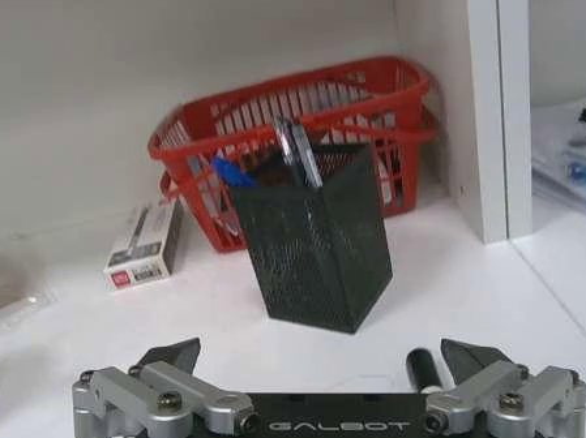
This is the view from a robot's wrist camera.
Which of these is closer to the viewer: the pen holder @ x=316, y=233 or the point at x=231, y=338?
pen holder @ x=316, y=233

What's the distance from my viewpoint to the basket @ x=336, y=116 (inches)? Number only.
15.6

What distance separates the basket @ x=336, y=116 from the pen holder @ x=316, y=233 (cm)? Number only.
12.6

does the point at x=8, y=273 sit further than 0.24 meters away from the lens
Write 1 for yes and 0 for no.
1

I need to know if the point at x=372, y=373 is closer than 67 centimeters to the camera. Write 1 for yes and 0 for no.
1

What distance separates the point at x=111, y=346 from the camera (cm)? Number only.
38.7

